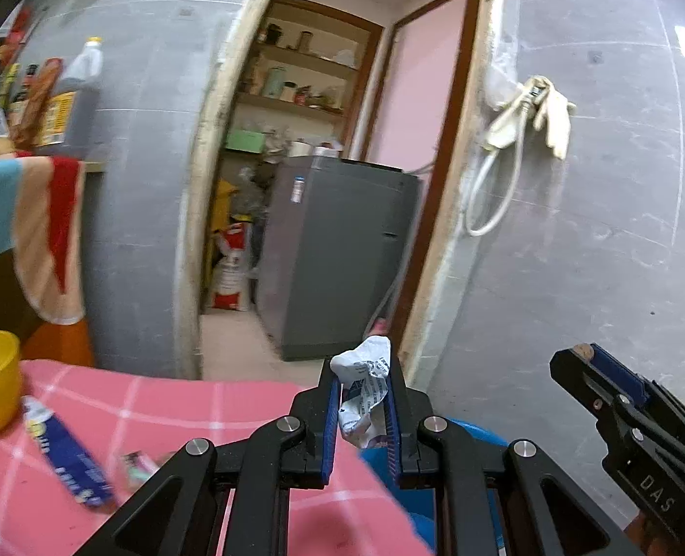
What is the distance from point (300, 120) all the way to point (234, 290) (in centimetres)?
112.3

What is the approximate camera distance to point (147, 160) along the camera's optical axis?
47.0cm

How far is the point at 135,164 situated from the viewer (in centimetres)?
46.2

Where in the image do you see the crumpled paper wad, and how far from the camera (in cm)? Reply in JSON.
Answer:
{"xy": [362, 391], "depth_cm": 10.4}

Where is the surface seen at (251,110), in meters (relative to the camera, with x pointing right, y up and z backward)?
(-0.559, 1.015, -1.545)

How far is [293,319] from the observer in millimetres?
1116

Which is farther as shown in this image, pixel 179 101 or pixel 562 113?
pixel 562 113

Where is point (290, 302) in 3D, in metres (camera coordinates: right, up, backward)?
(-0.193, -0.089, -1.083)

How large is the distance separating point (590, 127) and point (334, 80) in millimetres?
1668

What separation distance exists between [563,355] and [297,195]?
1.02 m

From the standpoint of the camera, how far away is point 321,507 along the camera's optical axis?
0.18m

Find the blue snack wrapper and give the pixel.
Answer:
(68, 459)

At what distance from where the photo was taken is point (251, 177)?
1.42 m

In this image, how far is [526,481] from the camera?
4.6cm

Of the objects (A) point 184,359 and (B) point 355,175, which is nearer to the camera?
(A) point 184,359

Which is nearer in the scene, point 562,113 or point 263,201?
point 562,113

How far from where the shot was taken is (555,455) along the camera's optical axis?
1.628ft

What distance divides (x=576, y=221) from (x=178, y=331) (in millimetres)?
986

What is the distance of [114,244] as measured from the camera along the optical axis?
491mm
